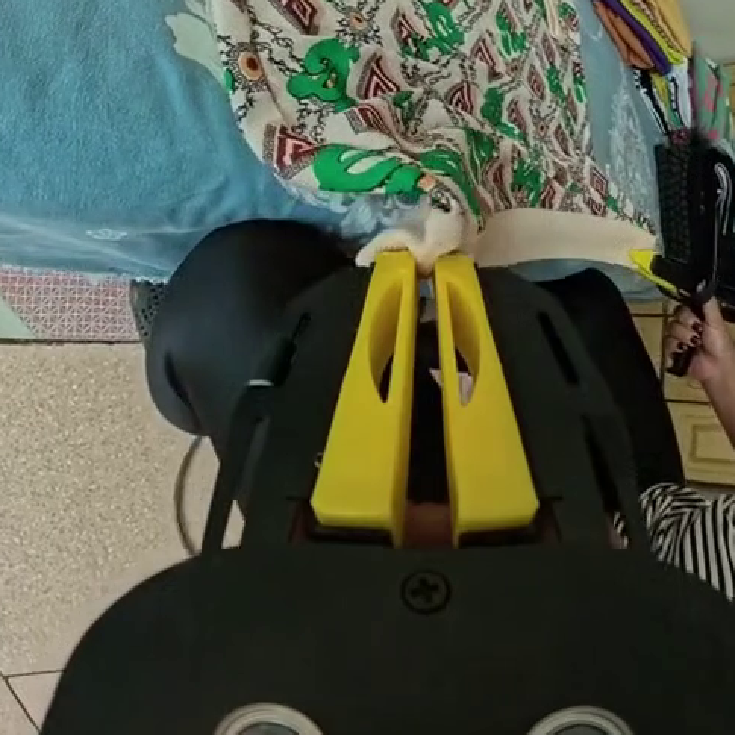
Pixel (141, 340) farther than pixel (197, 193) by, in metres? 0.476
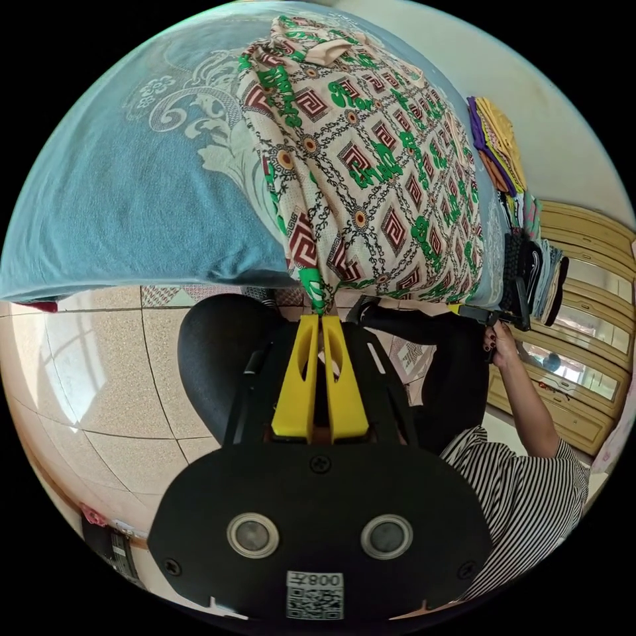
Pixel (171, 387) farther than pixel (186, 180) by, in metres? 0.501
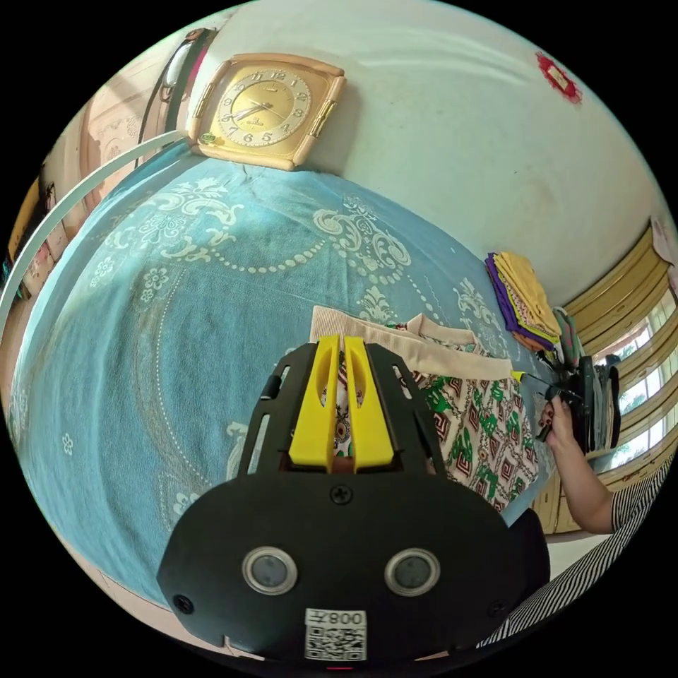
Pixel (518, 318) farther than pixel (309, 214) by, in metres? 0.166
